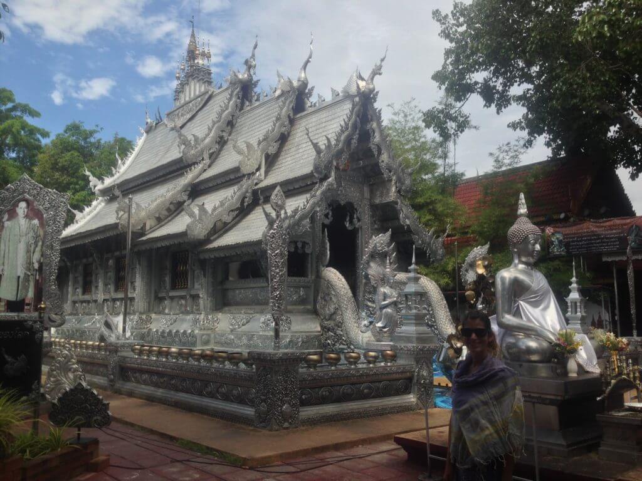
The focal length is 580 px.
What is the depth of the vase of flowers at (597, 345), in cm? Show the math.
Edge pixels: (597, 328), (598, 359)
True size ~ 29.6 cm
Apparent size = sqrt((598 - 597)**2 + (359 - 328)**2) = 31 px
Distance = focal length * true size / apparent size = 580 * 29.6 / 31 = 553.8 cm
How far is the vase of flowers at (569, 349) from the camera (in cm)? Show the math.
Edge pixels: (570, 329), (567, 374)
True size ~ 36.6 cm
Apparent size = sqrt((570 - 567)**2 + (374 - 329)**2) = 45 px
Distance = focal length * true size / apparent size = 580 * 36.6 / 45 = 471.7 cm
